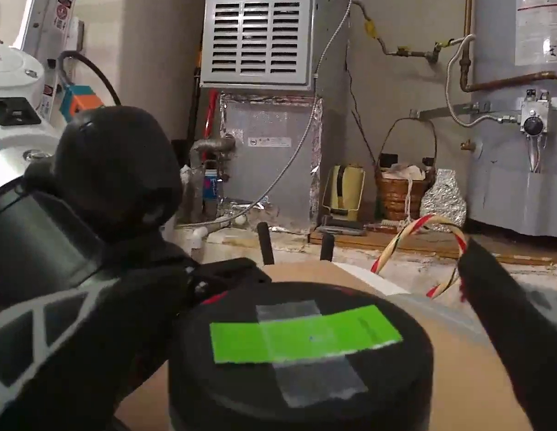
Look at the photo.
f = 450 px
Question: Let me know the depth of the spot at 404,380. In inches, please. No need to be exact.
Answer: It's 4 inches away.

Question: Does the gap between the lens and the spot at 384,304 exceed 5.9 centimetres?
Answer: yes

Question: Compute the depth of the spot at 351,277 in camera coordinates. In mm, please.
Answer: Roughly 421 millimetres from the viewpoint.

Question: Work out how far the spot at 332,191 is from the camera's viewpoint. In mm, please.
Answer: Somewhere near 1535 millimetres.

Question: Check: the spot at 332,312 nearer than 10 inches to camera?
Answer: yes

